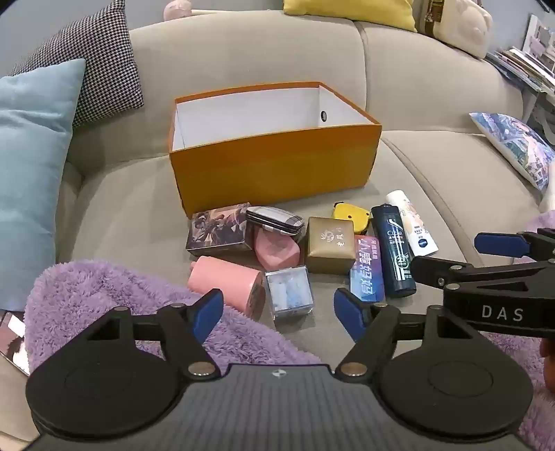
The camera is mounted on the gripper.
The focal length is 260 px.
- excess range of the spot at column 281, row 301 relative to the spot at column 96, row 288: 9.3 cm
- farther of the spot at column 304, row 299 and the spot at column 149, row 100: The spot at column 149, row 100
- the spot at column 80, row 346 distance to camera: 5.7 cm
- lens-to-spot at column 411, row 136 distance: 58.8 cm
